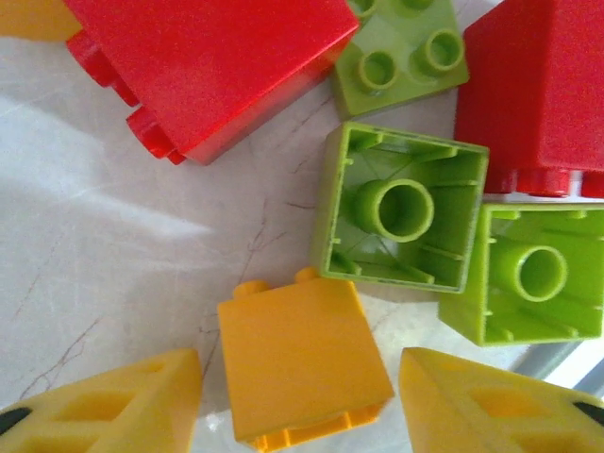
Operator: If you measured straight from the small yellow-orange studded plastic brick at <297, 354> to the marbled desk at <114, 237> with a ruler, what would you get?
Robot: About 2.1 inches
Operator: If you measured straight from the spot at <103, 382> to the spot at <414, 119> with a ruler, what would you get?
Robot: About 3.7 inches
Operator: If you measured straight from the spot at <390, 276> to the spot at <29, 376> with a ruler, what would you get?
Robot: About 3.6 inches
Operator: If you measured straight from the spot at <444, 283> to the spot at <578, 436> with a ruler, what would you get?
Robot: About 1.4 inches
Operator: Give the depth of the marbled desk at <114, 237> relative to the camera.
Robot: About 3.6 inches
